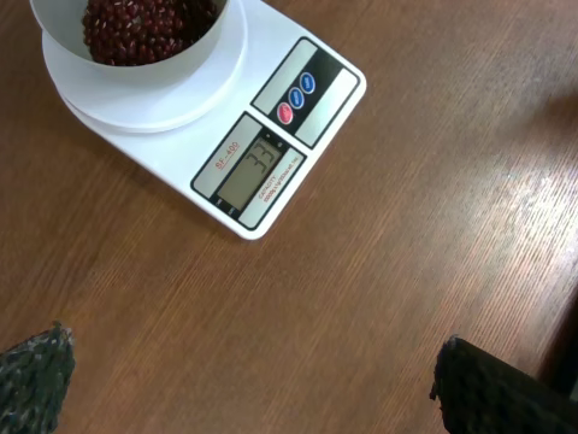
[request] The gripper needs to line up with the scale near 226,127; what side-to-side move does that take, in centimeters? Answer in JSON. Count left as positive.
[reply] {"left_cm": 2.4}
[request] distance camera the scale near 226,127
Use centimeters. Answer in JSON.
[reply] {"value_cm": 27.9}
